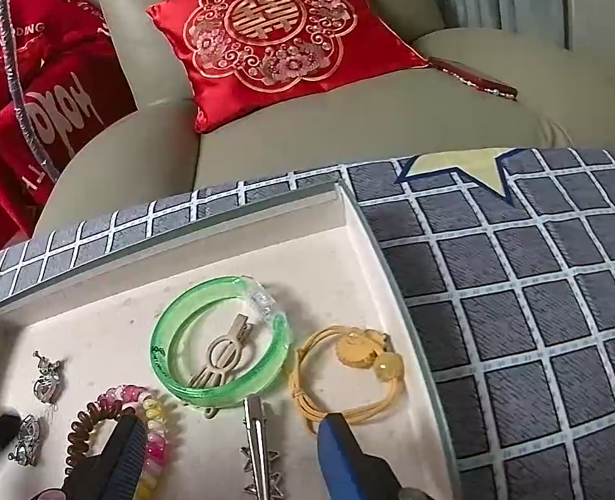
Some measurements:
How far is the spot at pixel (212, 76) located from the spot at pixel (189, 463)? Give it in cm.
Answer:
Roughly 62.2cm
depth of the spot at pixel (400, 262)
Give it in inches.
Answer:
Roughly 8.7in
